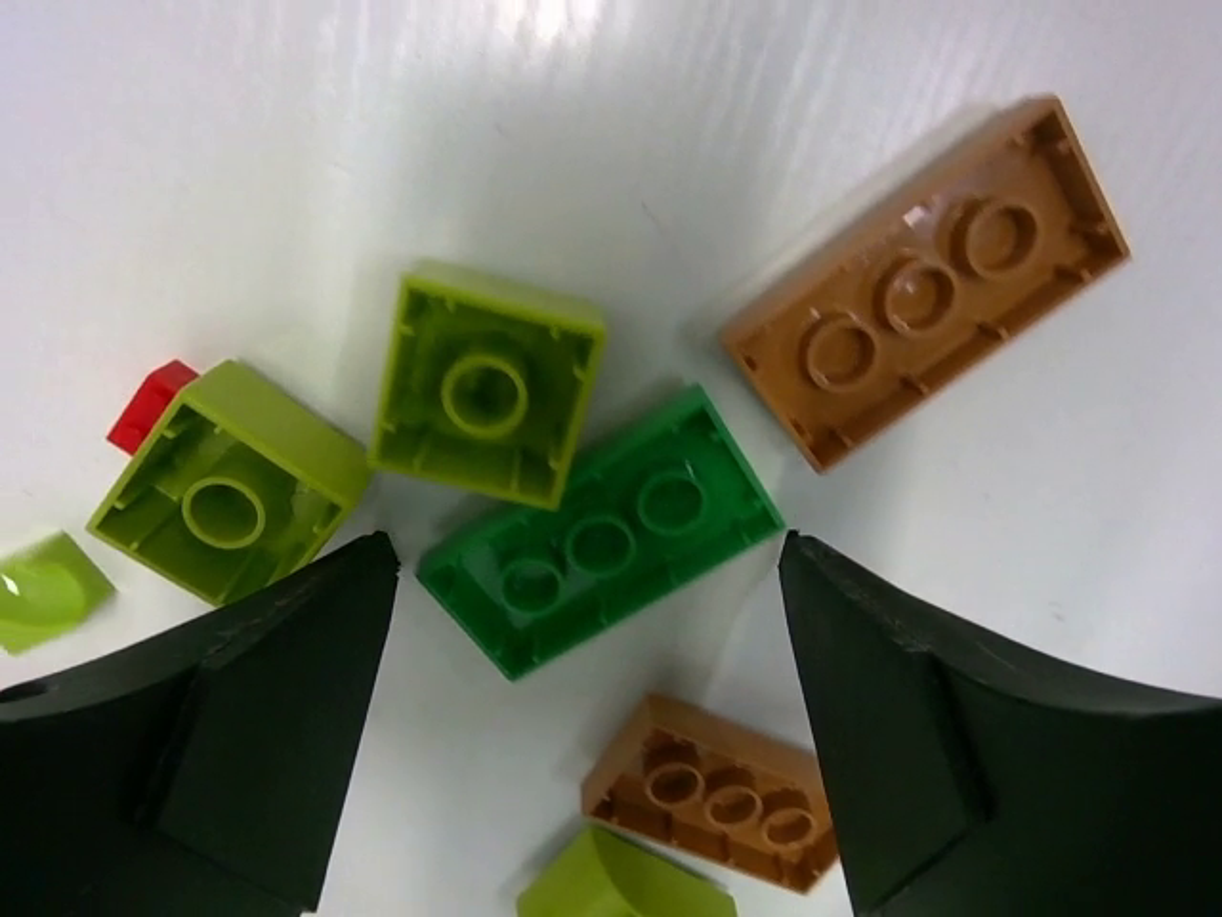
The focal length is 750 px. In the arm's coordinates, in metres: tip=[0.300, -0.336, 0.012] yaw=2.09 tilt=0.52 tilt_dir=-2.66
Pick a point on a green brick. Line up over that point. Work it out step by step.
Green brick: pixel (493, 358)
Where the gripper would land: (584, 552)
Error right in the picture ≈ -0.013 m
Error up in the picture ≈ 0.043 m
Picture right, in the arm's axes = (cos(yaw), sin(yaw)) = (cos(2.09), sin(2.09)) = (-0.496, 0.868)
Picture up, in the arm's axes = (-sin(yaw), cos(yaw)) = (-0.868, -0.496)
Move = error right · picture right + error up · picture up = -0.013 · (-0.496, 0.868) + 0.043 · (-0.868, -0.496) = (-0.031, -0.033) m
New position = tip + move = (0.300, -0.336) + (-0.031, -0.033) = (0.269, -0.369) m
Length of the move = √((-0.031)² + (-0.033)²) = 0.045 m
Already lined up (within 0.02 m)? 0.045 ≥ 0.02, so no
